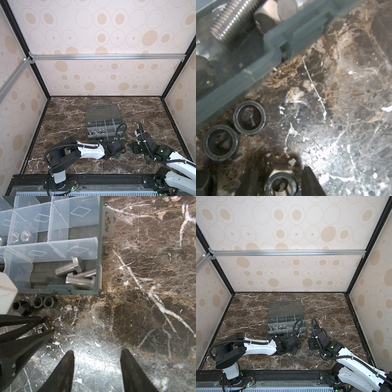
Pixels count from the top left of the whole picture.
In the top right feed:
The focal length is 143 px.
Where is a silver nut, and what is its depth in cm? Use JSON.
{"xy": [281, 189], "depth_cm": 10.0}
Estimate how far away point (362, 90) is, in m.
0.112
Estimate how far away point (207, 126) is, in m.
0.097
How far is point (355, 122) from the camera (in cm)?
10.9
